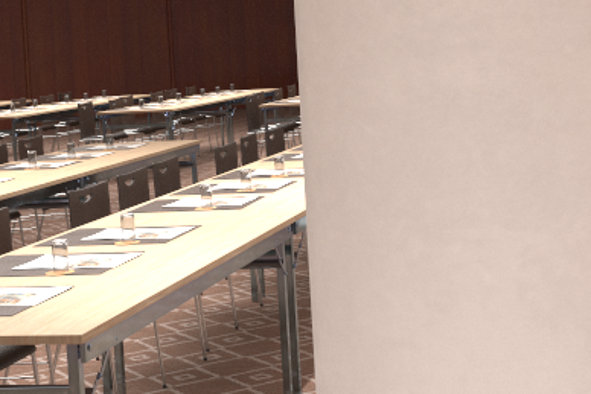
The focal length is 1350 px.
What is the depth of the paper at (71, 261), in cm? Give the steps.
Edges: (14, 267), (141, 253)
Actual size ≈ 47.9 cm
Size in the image = √((141 - 14)² + (267 - 253)²) = 128 px
Distance from the camera = focal length · actual size / size in the image = 1350 · 47.9 / 128 = 505.2 cm
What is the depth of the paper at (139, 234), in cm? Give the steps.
Edges: (82, 237), (184, 233)
Actual size ≈ 42.9 cm
Size in the image = √((184 - 82)² + (237 - 233)²) = 102 px
Distance from the camera = focal length · actual size / size in the image = 1350 · 42.9 / 102 = 567.8 cm
